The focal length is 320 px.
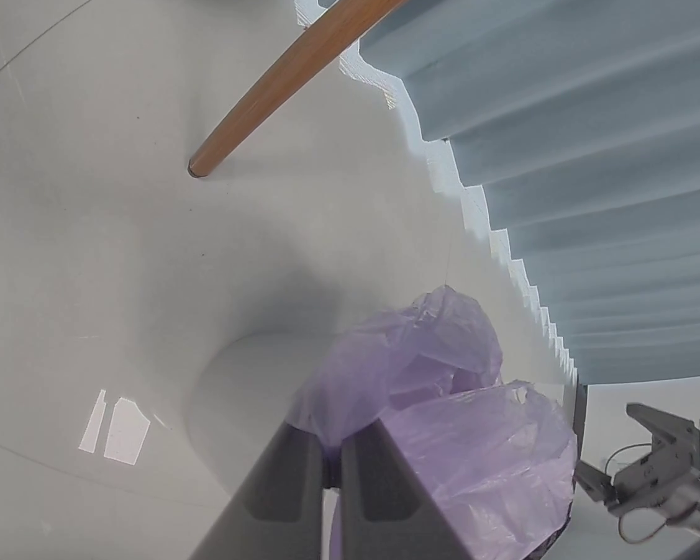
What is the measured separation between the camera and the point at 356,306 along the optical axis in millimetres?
510

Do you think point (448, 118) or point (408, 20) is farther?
point (448, 118)

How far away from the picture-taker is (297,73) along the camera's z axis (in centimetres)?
19.4

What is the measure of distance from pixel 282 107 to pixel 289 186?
12.8 cm

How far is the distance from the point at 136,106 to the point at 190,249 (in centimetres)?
17.5

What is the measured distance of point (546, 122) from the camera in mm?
589

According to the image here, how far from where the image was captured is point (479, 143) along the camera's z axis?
0.701 metres

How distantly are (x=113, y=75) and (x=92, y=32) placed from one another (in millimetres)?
65

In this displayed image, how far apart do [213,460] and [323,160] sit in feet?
1.407

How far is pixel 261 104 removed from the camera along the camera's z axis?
0.726 ft

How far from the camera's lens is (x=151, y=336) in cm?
29.0

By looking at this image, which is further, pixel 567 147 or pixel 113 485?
pixel 567 147

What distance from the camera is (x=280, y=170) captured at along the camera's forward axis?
418 mm

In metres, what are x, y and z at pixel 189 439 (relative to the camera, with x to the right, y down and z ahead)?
(-0.167, 0.176, 0.309)

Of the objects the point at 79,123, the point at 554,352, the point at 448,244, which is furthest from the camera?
the point at 554,352

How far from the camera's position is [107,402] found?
0.252 meters

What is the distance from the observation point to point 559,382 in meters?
1.735

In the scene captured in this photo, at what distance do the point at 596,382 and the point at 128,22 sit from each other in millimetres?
3043

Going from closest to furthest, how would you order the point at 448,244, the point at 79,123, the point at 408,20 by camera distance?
the point at 79,123 < the point at 408,20 < the point at 448,244

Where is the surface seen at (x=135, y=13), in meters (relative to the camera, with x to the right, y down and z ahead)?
(-0.263, -0.321, 0.258)

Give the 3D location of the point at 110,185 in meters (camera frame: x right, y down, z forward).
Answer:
(-0.239, -0.088, 0.261)

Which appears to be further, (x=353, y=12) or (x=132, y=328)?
(x=132, y=328)

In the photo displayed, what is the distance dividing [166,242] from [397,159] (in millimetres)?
485
